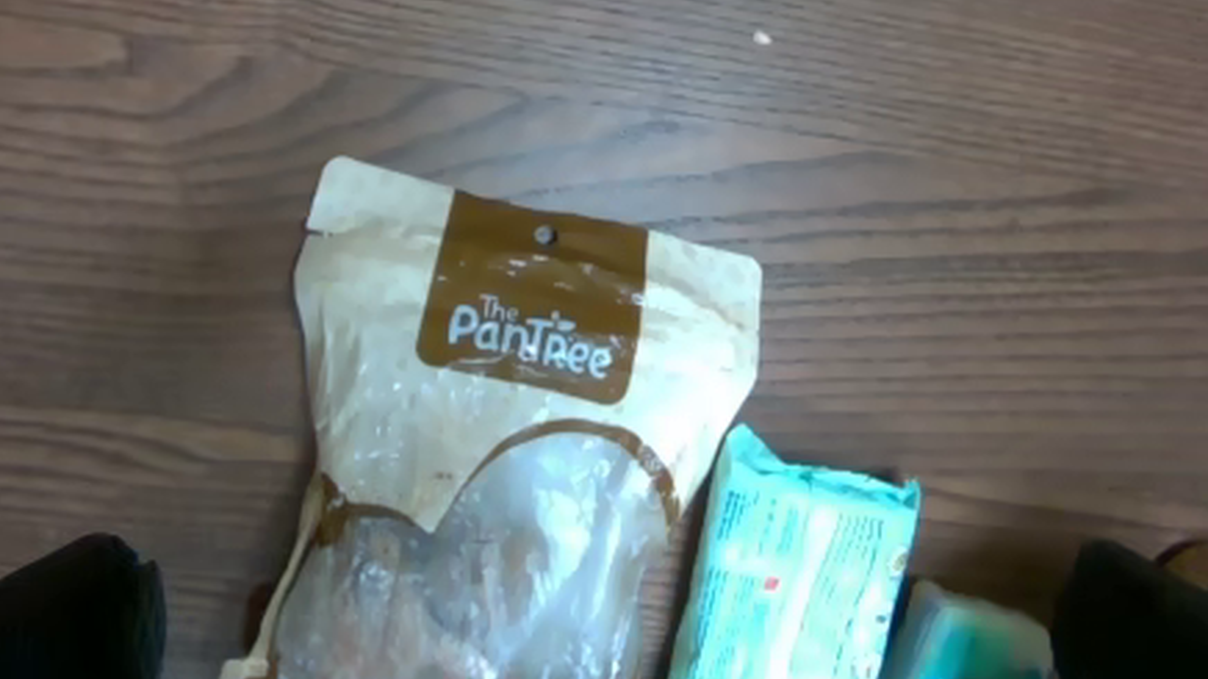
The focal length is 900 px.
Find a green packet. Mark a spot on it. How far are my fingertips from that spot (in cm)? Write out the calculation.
Where the fingertips would meet: at (571, 591), depth ~ 9.5 cm
Green packet: at (807, 536), depth ~ 30.4 cm
Forward = object depth - fingertip depth = 30.4 - 9.5 = 20.9 cm
Right of the fingertips ~ 7.8 cm
Down from the fingertips ~ 5.5 cm
Total distance = sqrt(forward**2 + right**2 + down**2) = sqrt(20.9**2 + 7.8**2 + 5.5**2) = 23.0 cm
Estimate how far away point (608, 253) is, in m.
0.31
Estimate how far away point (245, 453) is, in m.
0.30
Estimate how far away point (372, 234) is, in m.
0.29
